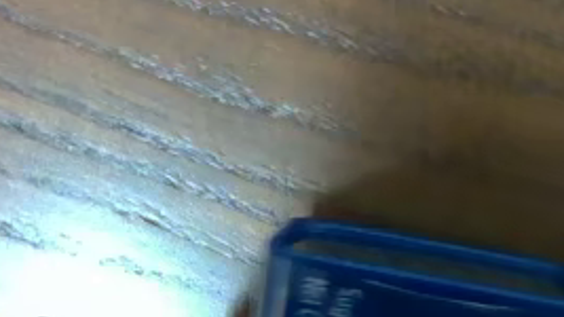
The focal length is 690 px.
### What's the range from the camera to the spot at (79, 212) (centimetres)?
approx. 10.4 centimetres

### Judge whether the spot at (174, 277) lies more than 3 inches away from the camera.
yes

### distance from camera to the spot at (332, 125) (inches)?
approx. 3.7 inches

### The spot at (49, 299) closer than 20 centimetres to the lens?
yes

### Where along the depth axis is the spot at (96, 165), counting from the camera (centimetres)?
approx. 10.3 centimetres

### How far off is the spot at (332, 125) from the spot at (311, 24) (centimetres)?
approx. 1.4 centimetres

